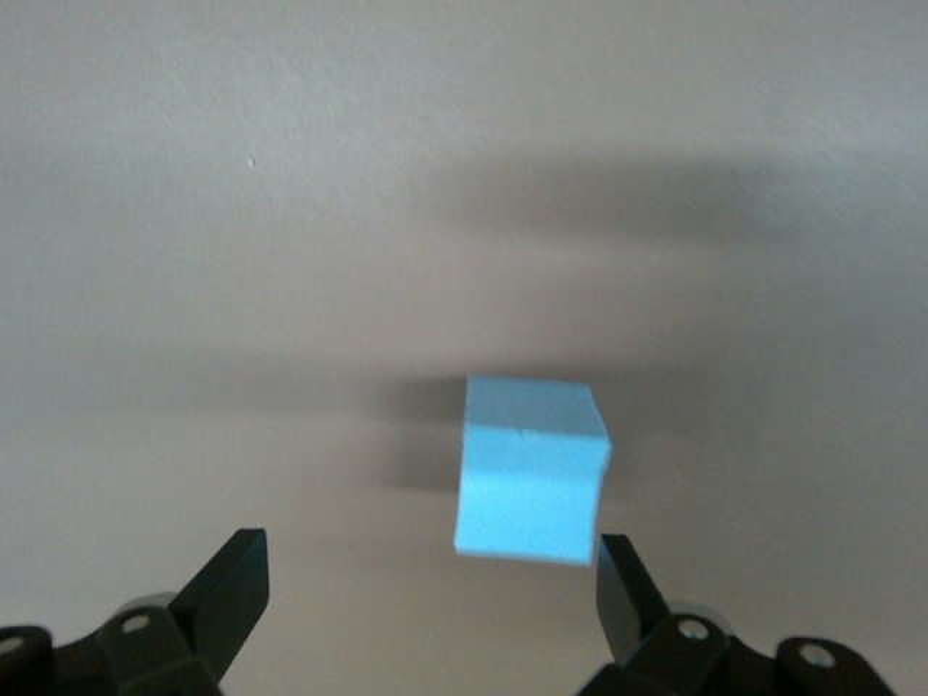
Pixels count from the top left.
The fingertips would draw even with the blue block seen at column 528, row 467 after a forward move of 58 millimetres.
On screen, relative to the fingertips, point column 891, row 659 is lower.
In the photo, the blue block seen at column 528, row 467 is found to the right of the gripper.
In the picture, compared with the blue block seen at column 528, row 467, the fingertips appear lower.
